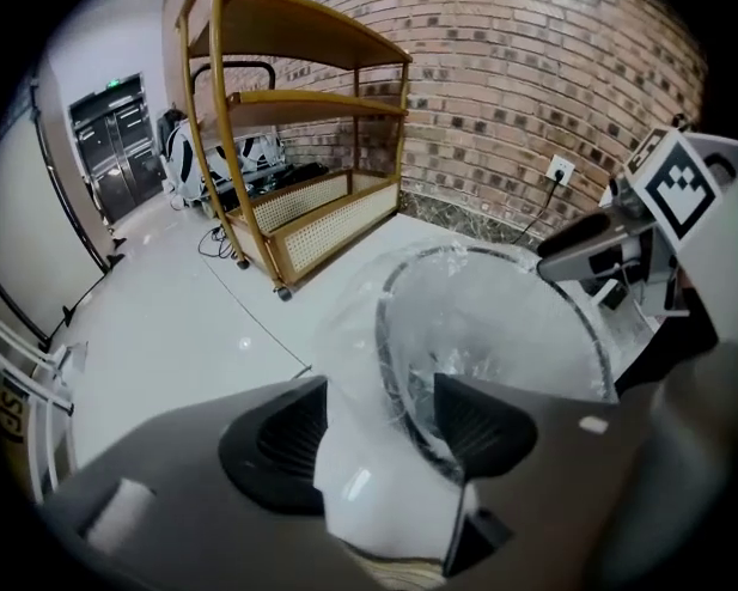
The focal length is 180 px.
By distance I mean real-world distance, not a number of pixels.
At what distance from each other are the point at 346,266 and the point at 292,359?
32.2 cm

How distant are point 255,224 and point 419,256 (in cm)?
33.5

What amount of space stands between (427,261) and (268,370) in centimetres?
38.0

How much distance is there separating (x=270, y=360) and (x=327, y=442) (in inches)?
8.08

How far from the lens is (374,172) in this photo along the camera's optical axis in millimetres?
761

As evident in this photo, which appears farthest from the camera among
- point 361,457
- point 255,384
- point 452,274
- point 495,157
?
point 495,157

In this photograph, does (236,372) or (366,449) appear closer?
(366,449)

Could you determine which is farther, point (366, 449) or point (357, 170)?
point (357, 170)

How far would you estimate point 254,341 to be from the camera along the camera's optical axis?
0.391 metres

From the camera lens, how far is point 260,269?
56.0cm

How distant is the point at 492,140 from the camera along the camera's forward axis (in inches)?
17.41

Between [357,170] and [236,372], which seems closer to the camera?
[236,372]

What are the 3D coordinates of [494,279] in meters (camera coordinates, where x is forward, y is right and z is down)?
(0.192, 0.153, -0.019)

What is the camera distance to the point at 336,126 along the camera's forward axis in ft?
2.333

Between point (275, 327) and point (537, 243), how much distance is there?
0.972m

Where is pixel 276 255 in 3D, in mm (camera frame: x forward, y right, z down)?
(382, -209, -90)

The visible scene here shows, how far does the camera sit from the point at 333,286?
511 mm

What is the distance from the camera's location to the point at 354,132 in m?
0.650

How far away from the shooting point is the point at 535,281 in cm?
16.9

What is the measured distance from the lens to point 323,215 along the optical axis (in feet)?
1.469

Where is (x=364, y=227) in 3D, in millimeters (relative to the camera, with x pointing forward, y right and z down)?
(635, -18, -247)

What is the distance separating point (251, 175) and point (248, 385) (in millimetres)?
1171

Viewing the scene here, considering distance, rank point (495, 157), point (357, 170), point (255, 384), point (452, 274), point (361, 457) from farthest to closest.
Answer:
point (357, 170) > point (495, 157) > point (255, 384) > point (361, 457) > point (452, 274)
